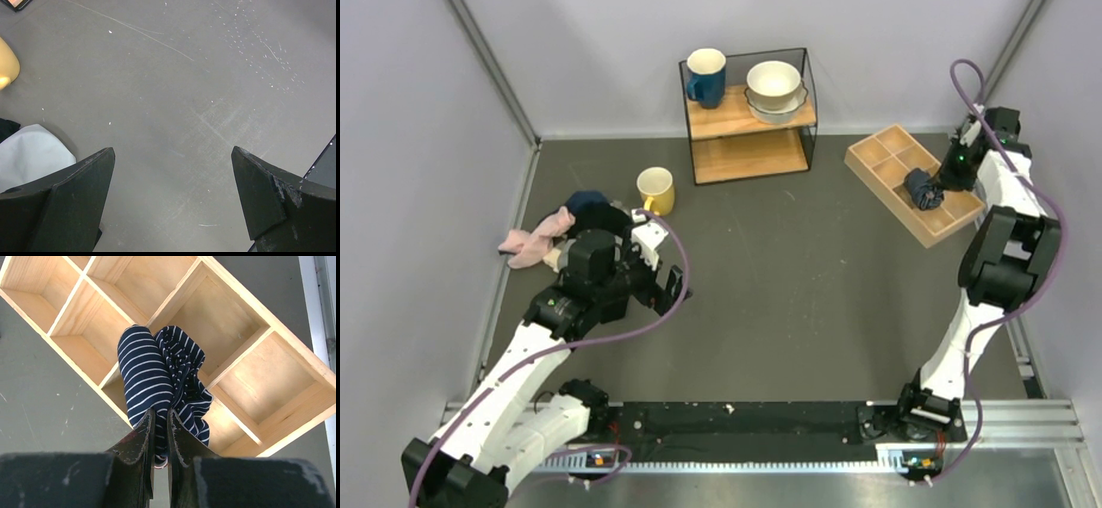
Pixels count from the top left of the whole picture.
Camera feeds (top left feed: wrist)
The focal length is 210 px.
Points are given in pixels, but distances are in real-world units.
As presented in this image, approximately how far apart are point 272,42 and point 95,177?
0.39 metres

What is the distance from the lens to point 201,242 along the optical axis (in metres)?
0.30

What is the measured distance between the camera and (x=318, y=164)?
0.33 metres

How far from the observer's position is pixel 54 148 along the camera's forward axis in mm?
284

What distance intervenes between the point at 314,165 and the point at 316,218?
0.33 m

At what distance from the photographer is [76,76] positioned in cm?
33.1

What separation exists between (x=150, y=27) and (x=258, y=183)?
334 millimetres

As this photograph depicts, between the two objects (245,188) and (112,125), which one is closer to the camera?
(245,188)

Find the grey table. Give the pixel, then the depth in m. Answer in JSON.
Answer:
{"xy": [183, 79], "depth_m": 0.344}

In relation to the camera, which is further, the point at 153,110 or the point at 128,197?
the point at 153,110

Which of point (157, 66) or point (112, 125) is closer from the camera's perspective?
point (112, 125)

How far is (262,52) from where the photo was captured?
1.195 feet

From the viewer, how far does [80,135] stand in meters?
0.31

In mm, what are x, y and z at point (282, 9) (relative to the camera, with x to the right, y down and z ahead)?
(211, -221, 384)

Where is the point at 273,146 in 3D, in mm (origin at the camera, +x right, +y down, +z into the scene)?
(168, 32, 334)

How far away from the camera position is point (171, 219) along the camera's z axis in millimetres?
302

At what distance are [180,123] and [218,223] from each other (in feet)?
0.53

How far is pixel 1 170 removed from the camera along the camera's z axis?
0.24 meters
